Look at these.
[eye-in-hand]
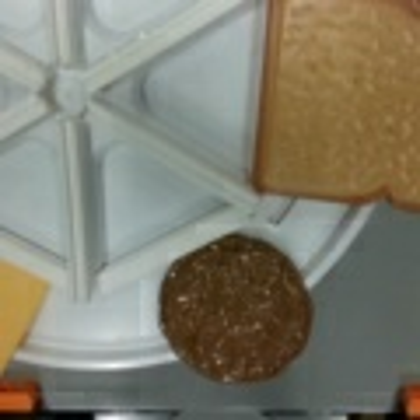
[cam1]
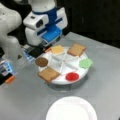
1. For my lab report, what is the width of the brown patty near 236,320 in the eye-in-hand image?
69 mm
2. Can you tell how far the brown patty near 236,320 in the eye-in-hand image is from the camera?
251 mm
